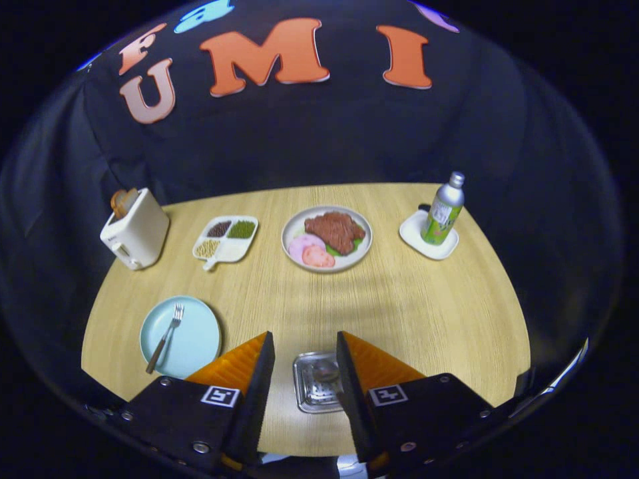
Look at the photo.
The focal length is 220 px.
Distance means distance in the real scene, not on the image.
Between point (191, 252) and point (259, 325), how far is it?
31.6 centimeters
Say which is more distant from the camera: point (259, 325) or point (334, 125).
Point (334, 125)
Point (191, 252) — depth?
51.4 centimeters
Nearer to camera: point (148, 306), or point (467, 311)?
Point (467, 311)
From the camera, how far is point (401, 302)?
37.0 centimeters
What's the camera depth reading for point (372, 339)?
32.5 centimeters
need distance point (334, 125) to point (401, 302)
56.2 centimeters
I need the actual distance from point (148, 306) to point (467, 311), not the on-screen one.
70.8 centimeters
